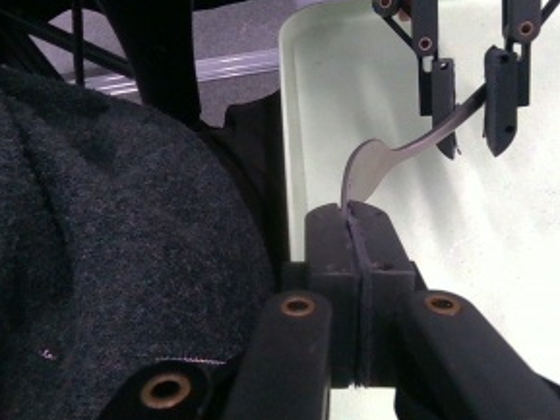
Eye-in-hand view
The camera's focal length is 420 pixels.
(1) nearer the camera? the dark sleeve @ x=41, y=223 or the spot at pixel x=109, y=4
Solution: The dark sleeve @ x=41, y=223
(2) nearer the camera? the spot at pixel x=553, y=211 or the spot at pixel x=206, y=64
Solution: The spot at pixel x=553, y=211
(3) nearer the camera? the spot at pixel x=31, y=157 or the spot at pixel x=262, y=273
Solution: The spot at pixel x=31, y=157
(4) I want to know how far the spot at pixel x=31, y=157 is from the dark sleeve @ x=41, y=223. [mm]
Solution: About 39 mm
(5) How far from the spot at pixel x=190, y=266 is the spot at pixel x=109, y=4 in mm?
Solution: About 286 mm
(6) Given 400 mm, is the spot at pixel x=190, y=266 nearer the camera than that?
Solution: Yes
